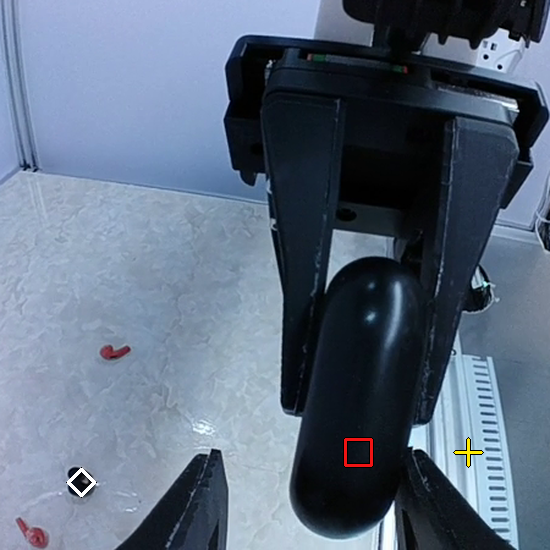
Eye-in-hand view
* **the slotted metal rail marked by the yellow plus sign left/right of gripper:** Right
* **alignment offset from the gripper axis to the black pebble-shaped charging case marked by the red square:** Right: 0.9 cm; up: 1.9 cm
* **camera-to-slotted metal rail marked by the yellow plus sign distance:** 36.8 cm
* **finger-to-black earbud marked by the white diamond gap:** 31.2 cm
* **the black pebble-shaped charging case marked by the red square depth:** 7.7 cm
